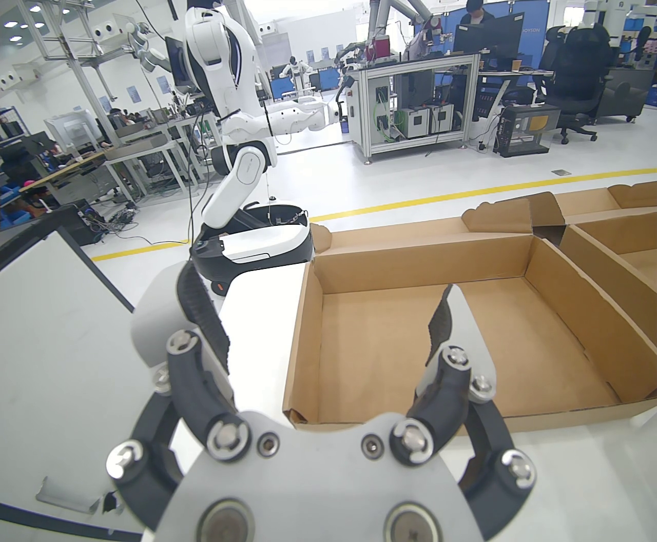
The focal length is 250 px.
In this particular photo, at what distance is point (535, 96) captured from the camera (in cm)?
250.6

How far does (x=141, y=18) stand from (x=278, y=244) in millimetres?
3907

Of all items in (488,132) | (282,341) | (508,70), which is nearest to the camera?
(282,341)

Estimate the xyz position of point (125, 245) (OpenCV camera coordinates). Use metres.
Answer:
(-2.009, -0.296, 2.448)

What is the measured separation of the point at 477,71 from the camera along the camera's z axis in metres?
2.311

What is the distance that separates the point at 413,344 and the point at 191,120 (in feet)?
12.645

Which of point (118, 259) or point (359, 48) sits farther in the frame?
point (359, 48)

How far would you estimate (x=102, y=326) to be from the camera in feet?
1.439

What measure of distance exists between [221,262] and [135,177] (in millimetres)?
3190

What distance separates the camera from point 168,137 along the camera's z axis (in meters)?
3.044

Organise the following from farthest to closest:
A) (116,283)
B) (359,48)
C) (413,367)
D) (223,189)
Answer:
(359,48) > (116,283) > (223,189) > (413,367)

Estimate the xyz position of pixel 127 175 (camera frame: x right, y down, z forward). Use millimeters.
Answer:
(-2740, -1399, 3344)

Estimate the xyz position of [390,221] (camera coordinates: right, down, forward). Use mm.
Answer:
(548, -409, 1899)

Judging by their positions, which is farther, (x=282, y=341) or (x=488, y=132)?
(x=488, y=132)

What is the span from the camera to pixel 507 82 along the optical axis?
2.271m

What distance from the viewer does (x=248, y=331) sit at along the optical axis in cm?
37.0

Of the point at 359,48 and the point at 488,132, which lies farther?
the point at 359,48

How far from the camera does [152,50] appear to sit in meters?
2.384

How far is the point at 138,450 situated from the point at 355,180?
2762 mm

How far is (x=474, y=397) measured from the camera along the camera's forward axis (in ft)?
0.253

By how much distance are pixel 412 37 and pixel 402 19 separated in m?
0.684

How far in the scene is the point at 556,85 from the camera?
2.333m

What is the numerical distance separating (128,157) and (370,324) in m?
3.904
